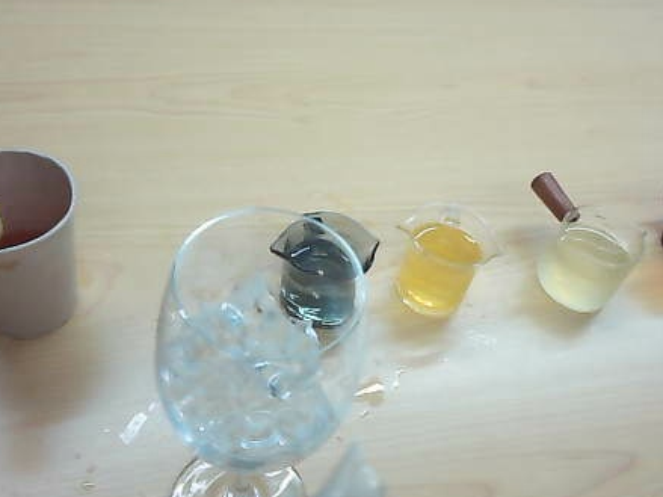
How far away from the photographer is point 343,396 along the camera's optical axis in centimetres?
26.2

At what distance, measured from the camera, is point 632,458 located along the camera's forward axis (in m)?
0.43

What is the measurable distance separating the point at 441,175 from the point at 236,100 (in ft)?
0.62

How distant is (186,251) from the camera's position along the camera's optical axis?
0.753 feet

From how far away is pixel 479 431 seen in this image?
1.400 feet

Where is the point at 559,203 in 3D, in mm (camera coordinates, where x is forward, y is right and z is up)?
(517, 174, 35)

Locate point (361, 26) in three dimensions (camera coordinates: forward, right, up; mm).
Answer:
(717, 32, 231)

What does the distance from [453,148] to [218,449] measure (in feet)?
1.39

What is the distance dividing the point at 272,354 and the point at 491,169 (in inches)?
16.07

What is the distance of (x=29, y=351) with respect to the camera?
418 millimetres

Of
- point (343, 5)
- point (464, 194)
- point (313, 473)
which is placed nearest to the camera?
point (313, 473)

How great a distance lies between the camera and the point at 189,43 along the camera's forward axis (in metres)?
0.65

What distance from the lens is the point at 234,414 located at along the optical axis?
242 millimetres

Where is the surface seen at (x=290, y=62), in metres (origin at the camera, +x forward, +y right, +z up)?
(0.655, -0.038, 0.176)

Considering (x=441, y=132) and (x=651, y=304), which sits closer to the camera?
(x=651, y=304)

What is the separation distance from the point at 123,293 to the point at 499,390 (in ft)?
0.84

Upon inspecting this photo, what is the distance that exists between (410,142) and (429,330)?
201 mm

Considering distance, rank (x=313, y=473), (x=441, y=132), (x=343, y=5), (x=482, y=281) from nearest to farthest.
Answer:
(x=313, y=473) < (x=482, y=281) < (x=441, y=132) < (x=343, y=5)

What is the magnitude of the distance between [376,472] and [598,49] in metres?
0.58

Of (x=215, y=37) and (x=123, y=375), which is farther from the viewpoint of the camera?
(x=215, y=37)

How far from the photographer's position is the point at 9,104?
0.55 meters

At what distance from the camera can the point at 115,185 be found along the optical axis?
0.52 metres
